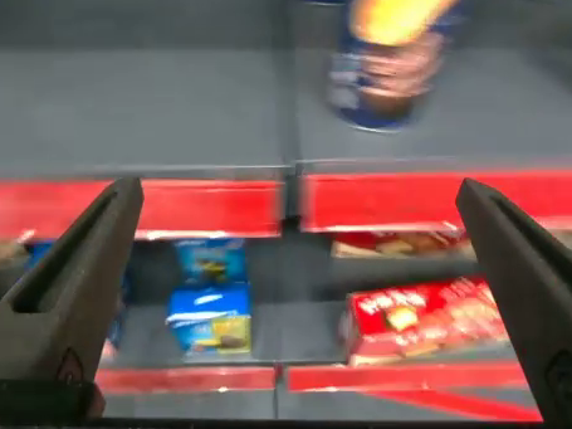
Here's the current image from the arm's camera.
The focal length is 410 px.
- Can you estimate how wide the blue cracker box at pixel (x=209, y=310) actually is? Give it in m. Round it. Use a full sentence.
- The blue cracker box at pixel (x=209, y=310) is roughly 0.09 metres across.
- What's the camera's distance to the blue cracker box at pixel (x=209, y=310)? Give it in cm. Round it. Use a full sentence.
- The blue cracker box at pixel (x=209, y=310) lies at roughly 46 centimetres from the camera.
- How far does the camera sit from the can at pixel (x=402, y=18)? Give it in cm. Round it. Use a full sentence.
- The range from the camera to the can at pixel (x=402, y=18) is 21 centimetres.
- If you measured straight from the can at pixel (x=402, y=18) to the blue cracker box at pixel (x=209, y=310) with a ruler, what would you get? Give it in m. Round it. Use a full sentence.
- The 3D distance between the can at pixel (x=402, y=18) and the blue cracker box at pixel (x=209, y=310) comes to 0.36 metres.
